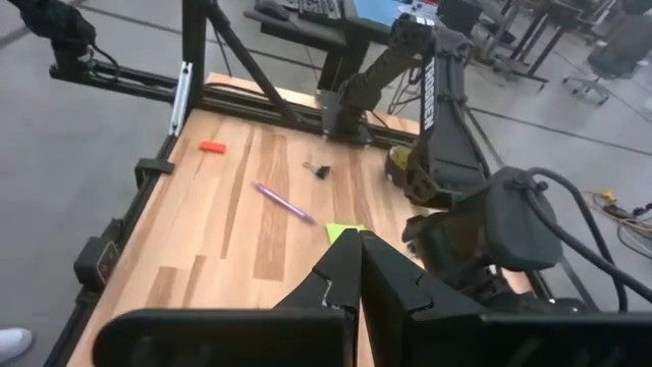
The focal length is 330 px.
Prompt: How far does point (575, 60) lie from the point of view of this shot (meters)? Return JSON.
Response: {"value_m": 4.99}

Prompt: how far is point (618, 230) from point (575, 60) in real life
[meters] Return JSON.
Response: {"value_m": 3.60}

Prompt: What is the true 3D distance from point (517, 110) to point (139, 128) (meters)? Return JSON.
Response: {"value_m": 3.85}

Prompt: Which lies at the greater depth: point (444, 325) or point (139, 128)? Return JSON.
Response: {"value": "point (139, 128)"}

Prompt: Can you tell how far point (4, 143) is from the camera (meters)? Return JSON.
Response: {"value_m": 1.54}

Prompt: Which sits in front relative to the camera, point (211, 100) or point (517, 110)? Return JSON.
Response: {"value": "point (211, 100)"}

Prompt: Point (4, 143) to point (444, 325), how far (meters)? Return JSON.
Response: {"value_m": 2.15}

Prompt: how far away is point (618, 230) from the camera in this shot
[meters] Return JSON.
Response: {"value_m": 2.61}

